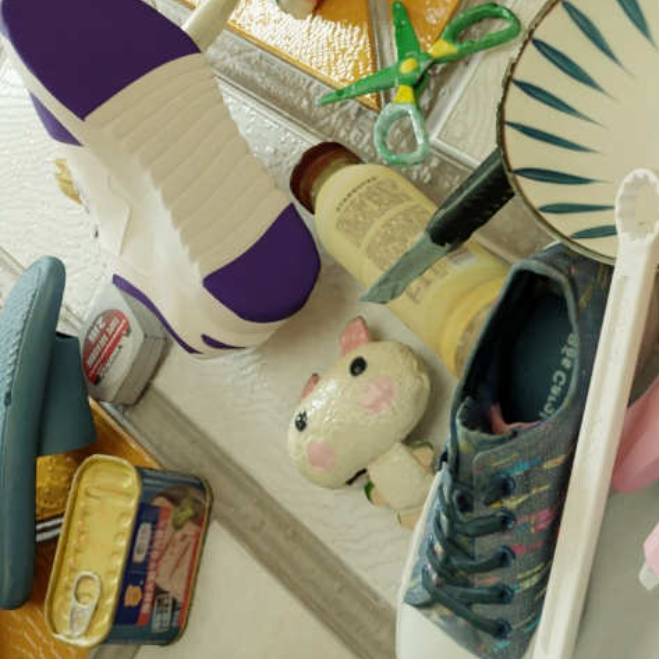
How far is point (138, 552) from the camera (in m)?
0.670
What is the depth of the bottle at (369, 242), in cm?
64.5
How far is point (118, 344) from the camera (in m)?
0.765
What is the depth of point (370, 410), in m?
0.616
